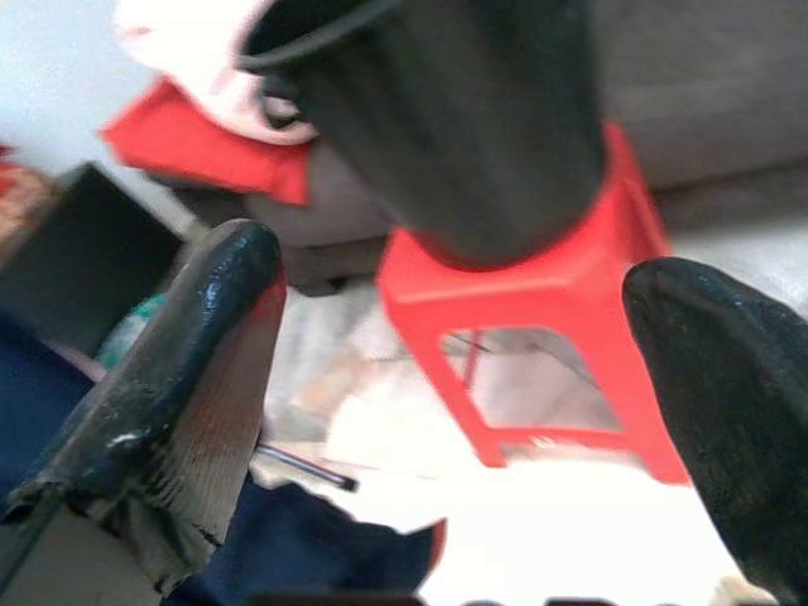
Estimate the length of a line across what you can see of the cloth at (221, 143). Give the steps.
True size ≈ 34.2 cm
Endpoints: (122, 115), (305, 167)
Size in pixels = √((305 - 122)² + (167 - 115)²) = 190 px
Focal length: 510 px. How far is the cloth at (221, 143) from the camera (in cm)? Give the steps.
Depth = focal length · true size / size in pixels = 510 · 34.2 / 190 = 91.8 cm
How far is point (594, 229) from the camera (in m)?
0.478
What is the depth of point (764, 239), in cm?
83.3
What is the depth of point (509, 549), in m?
0.775
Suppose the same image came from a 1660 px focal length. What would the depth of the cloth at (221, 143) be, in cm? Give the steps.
Depth = focal length · true size / size in pixels = 1660 · 34.2 / 190 = 298.8 cm
